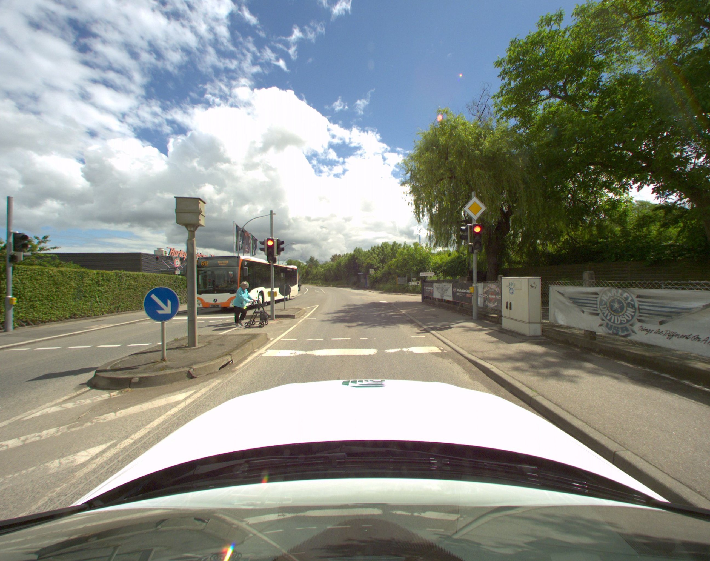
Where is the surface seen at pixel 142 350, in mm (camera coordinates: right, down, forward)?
(-4922, 1603, 6019)

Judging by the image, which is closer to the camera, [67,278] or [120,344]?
[120,344]

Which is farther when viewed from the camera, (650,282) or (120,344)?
(650,282)

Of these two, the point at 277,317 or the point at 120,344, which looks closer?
the point at 120,344

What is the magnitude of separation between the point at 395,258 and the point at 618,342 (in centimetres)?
3695

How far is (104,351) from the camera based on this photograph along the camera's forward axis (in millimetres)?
6219

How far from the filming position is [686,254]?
36.1 feet

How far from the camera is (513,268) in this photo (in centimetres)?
1974

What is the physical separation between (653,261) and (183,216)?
60.2ft

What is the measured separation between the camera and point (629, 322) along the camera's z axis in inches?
167

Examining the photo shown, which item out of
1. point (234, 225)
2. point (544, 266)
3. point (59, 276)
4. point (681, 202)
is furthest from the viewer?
point (234, 225)

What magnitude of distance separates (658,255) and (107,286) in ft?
81.4

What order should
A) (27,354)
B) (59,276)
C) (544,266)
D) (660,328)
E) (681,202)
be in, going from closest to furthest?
(660,328), (27,354), (59,276), (681,202), (544,266)

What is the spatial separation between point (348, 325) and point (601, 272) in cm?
1464

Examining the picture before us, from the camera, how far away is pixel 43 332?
27.3 ft

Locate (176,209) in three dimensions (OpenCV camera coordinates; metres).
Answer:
(-3.42, -1.27, 4.97)

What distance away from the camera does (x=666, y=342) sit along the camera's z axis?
3713 millimetres

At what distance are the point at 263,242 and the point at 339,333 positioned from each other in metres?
5.14

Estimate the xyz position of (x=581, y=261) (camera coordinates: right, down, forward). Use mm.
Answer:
(14343, -1092, 17225)

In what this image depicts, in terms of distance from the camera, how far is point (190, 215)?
16.9ft

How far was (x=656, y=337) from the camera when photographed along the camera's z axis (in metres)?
3.83

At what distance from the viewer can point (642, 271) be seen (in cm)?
1280

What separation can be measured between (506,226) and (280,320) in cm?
1649
